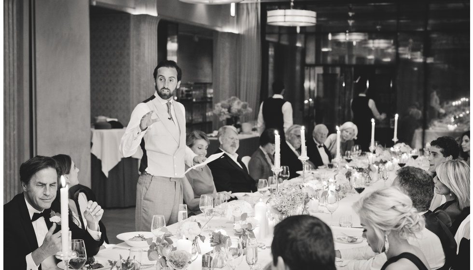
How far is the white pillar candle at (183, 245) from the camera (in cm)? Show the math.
Opposite edges: (175, 246), (192, 246)
Real size ≈ 7.2 cm
Size in pixels = 192 - 175 = 17 px
Focal length ≈ 580 px
Depth = focal length * real size / size in pixels = 580 * 7.2 / 17 = 245.6 cm
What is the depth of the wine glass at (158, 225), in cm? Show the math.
Opposite edges: (158, 214), (158, 236)
Real size ≈ 10.7 cm
Size in pixels = 236 - 214 = 22 px
Depth = focal length * real size / size in pixels = 580 * 10.7 / 22 = 282.1 cm
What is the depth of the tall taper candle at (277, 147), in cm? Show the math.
Opposite edges: (277, 130), (277, 168)
Real size ≈ 23.1 cm
Size in pixels = 168 - 130 = 38 px
Depth = focal length * real size / size in pixels = 580 * 23.1 / 38 = 352.6 cm
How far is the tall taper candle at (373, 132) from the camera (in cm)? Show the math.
Opposite edges: (373, 118), (372, 146)
Real size ≈ 32.0 cm
Size in pixels = sqrt((373 - 372)^2 + (146 - 118)^2) = 28 px
Depth = focal length * real size / size in pixels = 580 * 32.0 / 28 = 662.9 cm
